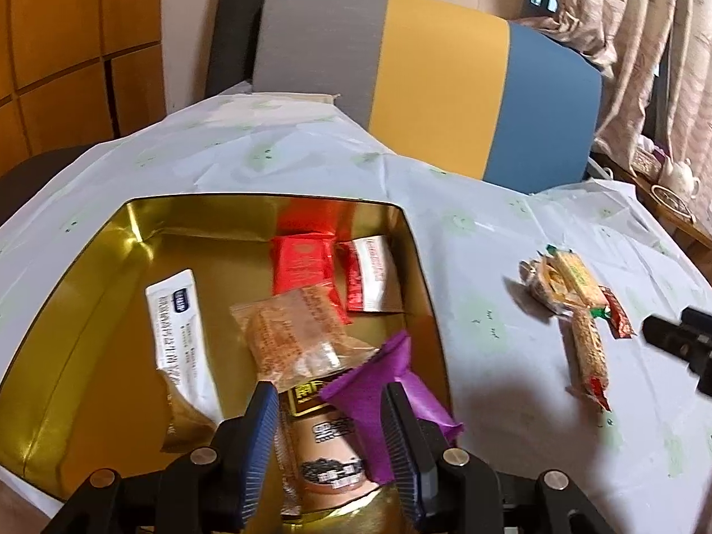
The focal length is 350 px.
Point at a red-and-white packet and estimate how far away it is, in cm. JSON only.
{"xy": [372, 277], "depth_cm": 27.8}
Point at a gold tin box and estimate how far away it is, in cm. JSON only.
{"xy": [82, 401], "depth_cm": 19.7}
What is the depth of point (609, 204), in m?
0.70
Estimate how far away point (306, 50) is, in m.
0.82
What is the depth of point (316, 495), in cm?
15.4
